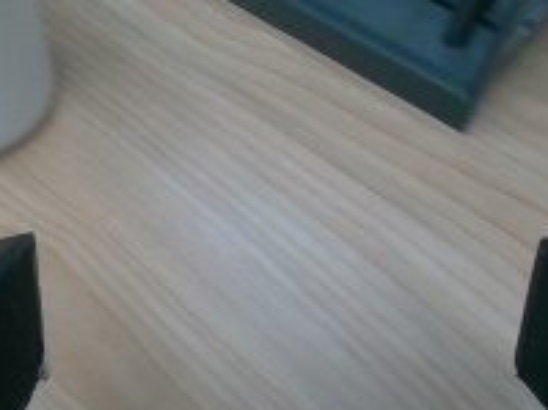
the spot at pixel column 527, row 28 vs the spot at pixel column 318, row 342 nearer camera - The spot at pixel column 318, row 342.
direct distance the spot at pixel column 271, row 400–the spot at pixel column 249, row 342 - 0.7 in.
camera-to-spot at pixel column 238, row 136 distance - 8.1 in.
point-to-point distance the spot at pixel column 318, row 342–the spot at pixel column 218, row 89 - 4.1 in.
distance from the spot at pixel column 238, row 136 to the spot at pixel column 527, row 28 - 4.0 in.
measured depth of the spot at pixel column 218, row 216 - 7.3 in.
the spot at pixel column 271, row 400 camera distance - 5.9 in.
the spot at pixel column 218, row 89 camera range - 8.7 in.
